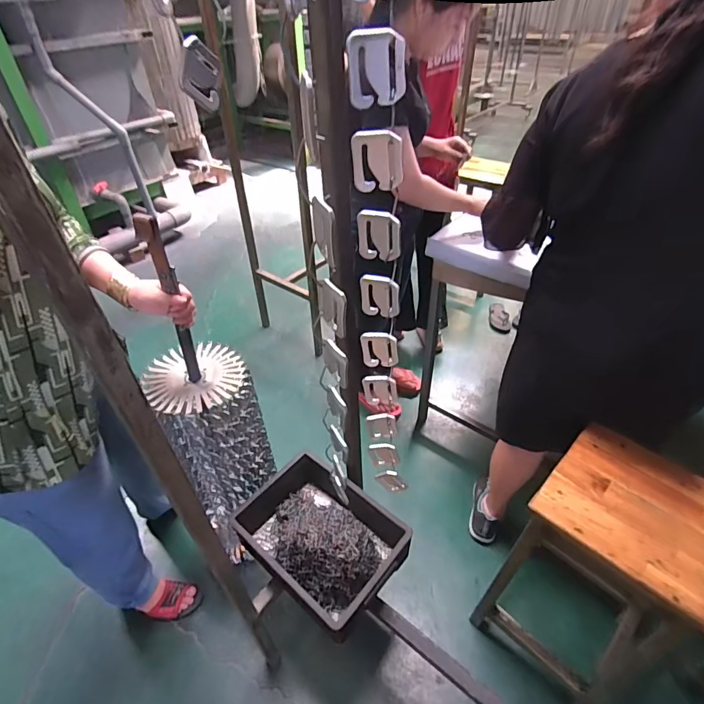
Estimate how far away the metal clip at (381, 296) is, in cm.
37.4
